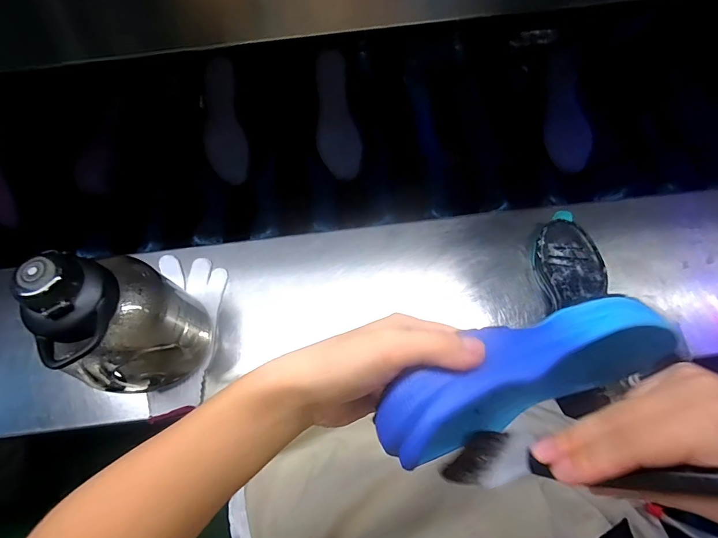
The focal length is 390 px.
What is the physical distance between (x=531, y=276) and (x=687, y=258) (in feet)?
0.75

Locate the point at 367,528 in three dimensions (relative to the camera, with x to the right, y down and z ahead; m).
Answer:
(0.008, 0.241, 0.362)

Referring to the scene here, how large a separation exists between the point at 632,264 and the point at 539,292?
0.473ft

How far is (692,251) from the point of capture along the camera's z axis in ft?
1.81

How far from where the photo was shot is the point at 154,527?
0.22 metres

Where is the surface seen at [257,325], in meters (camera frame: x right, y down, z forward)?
(-0.138, 0.077, 0.529)

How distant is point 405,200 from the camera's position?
0.64 meters

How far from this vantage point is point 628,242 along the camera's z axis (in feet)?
1.80

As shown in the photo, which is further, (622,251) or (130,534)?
(622,251)

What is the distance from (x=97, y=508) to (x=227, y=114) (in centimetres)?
57.5

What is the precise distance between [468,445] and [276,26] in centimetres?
60.9

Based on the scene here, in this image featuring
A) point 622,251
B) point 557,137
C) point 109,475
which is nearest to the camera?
point 109,475

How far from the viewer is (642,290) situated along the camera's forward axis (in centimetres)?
52.7

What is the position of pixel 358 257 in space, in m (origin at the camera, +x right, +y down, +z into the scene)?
(0.000, -0.017, 0.551)

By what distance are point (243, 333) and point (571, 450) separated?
0.42 metres

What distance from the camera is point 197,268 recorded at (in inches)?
21.72

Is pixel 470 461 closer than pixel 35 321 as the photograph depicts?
Yes

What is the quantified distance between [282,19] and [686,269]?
68.2cm

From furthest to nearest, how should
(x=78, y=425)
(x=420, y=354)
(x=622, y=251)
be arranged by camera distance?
(x=622, y=251) > (x=78, y=425) > (x=420, y=354)

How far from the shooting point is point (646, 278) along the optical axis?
0.54m

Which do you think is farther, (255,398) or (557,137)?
(557,137)

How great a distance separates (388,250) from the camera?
0.55 m

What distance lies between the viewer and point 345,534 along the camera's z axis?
0.38 m
